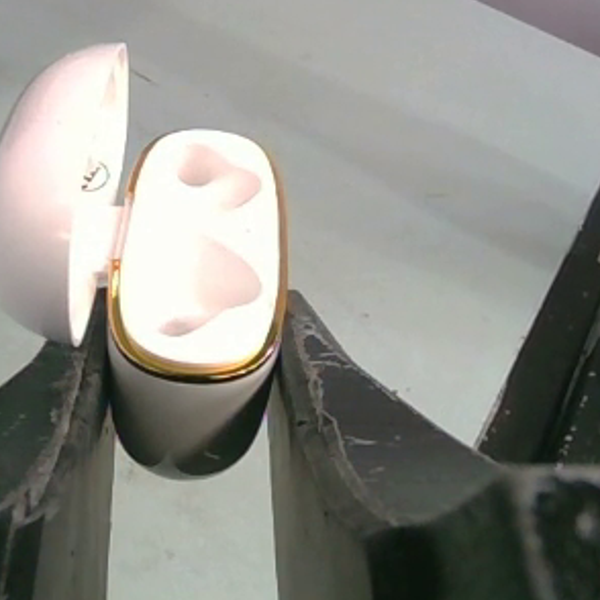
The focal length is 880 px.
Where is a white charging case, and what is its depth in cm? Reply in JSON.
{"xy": [176, 241], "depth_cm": 11.9}
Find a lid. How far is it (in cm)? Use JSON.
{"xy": [50, 180], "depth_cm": 10.2}
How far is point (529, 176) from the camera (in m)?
0.555
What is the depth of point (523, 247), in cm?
49.8
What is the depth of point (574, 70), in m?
0.681
